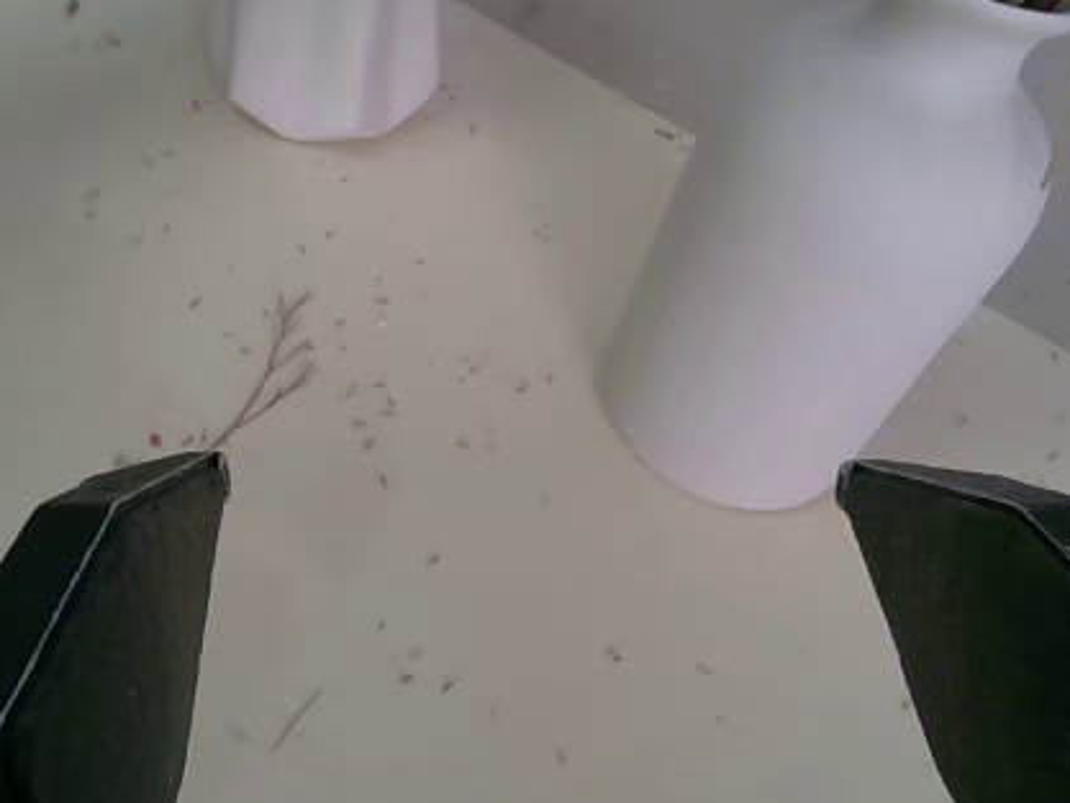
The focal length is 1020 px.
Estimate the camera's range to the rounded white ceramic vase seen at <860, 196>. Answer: Approx. 20.2 centimeters.
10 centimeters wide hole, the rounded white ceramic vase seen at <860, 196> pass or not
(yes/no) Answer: Yes.
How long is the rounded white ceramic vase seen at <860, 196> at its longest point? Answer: Approx. 13.2 centimeters.
